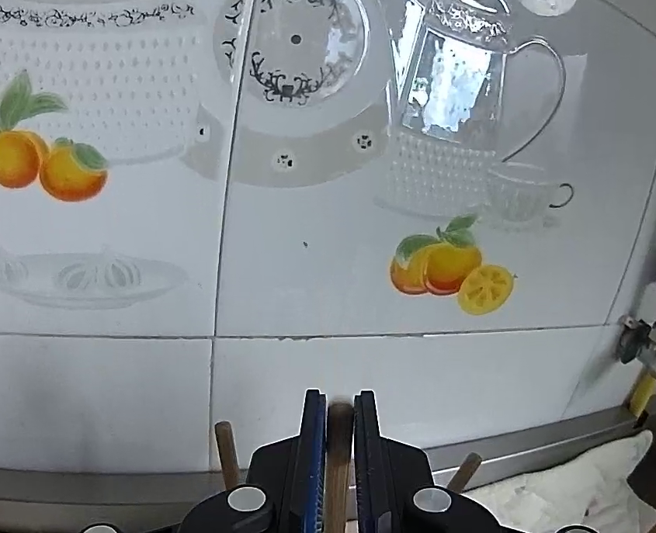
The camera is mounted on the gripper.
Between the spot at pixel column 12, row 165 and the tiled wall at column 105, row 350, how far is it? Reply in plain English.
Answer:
Measured in 3D, the distance from the tiled wall at column 105, row 350 to the spot at pixel column 12, row 165 is 114 mm.
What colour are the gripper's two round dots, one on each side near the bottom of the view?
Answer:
White or light grey
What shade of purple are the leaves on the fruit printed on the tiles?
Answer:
The leaves on the printed fruit are green, not purple.
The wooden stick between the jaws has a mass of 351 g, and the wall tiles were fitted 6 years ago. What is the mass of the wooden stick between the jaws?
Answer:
351 g
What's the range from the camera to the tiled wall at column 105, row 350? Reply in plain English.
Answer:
In this image, the depth of the tiled wall at column 105, row 350 is roughly 246 mm.
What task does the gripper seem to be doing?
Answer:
Holding a wooden stick or handle
